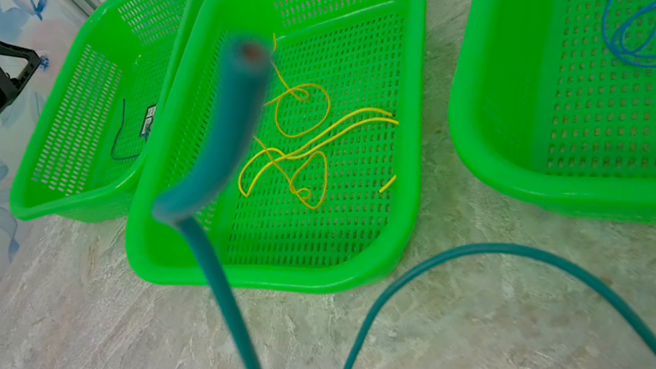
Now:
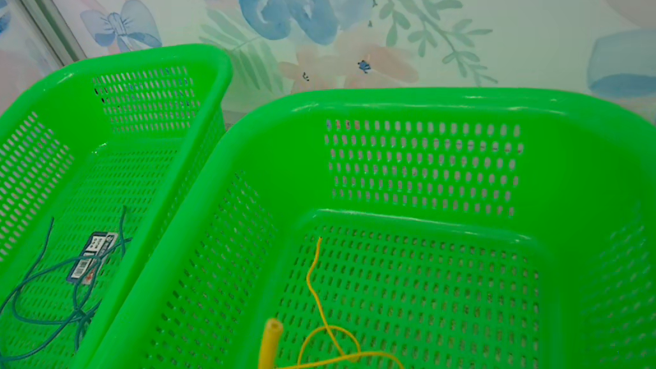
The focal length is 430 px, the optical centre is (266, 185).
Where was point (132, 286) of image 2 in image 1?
[171, 92]
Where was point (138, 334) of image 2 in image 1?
[180, 108]
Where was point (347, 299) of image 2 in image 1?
[300, 78]
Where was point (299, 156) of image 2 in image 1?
[254, 4]
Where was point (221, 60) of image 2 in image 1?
out of view
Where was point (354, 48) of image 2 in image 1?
out of view
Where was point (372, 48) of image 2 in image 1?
out of view
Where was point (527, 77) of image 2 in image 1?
out of view
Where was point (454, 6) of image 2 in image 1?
out of view
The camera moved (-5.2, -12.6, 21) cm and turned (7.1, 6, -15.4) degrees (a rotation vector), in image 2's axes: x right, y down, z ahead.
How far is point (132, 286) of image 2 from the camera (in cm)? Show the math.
Match in image 1: (171, 92)
Lens distortion: small, but non-square pixels can throw off triangulation
Estimated depth ≈ 26.2 cm
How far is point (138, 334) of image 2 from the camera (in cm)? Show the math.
Match in image 1: (180, 108)
Lens distortion: small, but non-square pixels can throw off triangulation
Estimated depth ≈ 24.2 cm
